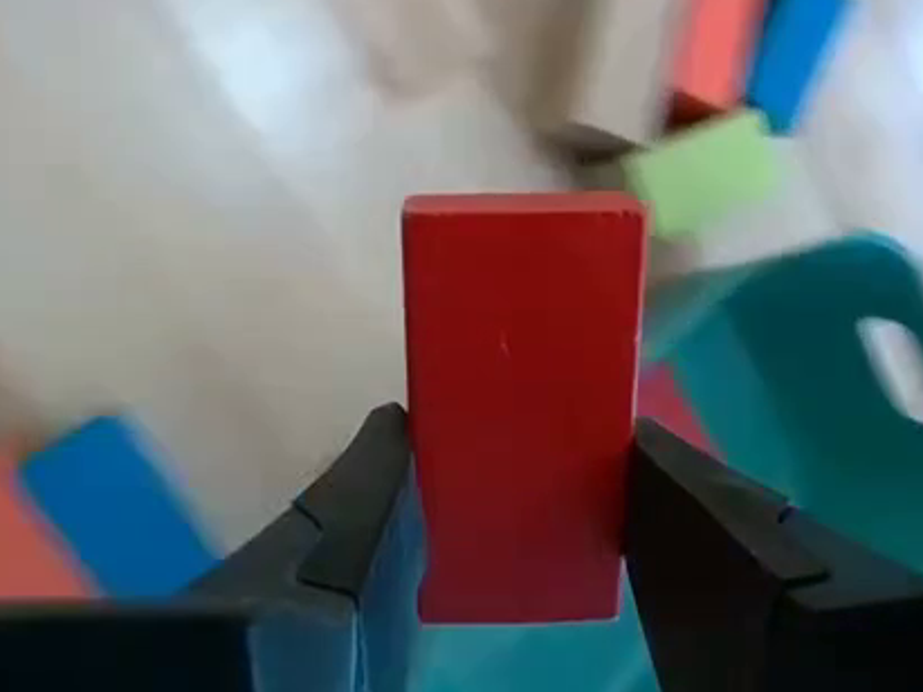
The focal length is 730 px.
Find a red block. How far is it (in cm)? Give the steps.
Location: (522, 261)
Endpoints: (409, 407), (632, 407)
Size in the image = 632 - 409 = 223 px
Real size ≈ 2.8 cm
Distance = focal length · real size / size in the image = 730 · 2.8 / 223 = 9.2 cm
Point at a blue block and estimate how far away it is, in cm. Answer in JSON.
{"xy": [97, 488], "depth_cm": 19.4}
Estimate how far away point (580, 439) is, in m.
0.092
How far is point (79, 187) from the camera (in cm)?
19.9
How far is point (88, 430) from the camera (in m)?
0.191
